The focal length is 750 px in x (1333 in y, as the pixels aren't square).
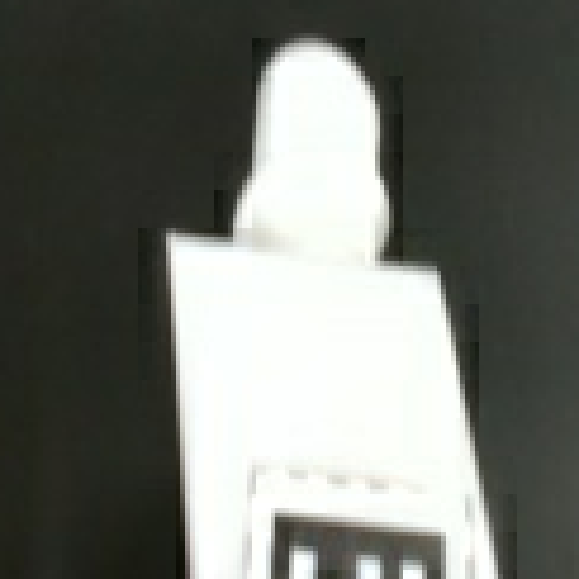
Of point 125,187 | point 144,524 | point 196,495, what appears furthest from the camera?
point 125,187

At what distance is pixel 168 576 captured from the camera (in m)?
0.120

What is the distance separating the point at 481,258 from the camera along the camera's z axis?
13.9 centimetres

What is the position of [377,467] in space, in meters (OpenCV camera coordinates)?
(0.010, 0.012, 0.087)

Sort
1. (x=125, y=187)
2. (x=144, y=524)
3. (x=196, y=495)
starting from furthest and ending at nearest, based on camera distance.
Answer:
(x=125, y=187)
(x=144, y=524)
(x=196, y=495)

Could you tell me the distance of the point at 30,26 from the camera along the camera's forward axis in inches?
6.19

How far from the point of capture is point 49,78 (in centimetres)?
15.3

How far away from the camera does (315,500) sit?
3.38 inches

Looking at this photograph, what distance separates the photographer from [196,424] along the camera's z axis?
0.090 m

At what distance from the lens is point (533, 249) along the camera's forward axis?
0.139 metres

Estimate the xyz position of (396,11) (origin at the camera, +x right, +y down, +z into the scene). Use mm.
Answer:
(22, -33, 159)

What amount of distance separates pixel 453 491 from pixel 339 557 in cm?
1.4

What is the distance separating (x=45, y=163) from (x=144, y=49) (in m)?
0.024

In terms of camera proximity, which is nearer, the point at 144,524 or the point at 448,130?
the point at 144,524

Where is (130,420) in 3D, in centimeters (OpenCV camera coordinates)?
(-2.7, 1.3, 12.9)

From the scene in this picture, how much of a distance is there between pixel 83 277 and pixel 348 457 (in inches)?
2.69

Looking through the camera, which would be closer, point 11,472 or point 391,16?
point 11,472

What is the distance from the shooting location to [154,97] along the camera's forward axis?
15.1cm

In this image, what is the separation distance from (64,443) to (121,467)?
10mm

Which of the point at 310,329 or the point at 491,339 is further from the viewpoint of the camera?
the point at 491,339

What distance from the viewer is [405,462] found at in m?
0.087

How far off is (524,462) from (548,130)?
4.3 centimetres

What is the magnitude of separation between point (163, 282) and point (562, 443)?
2.86 inches
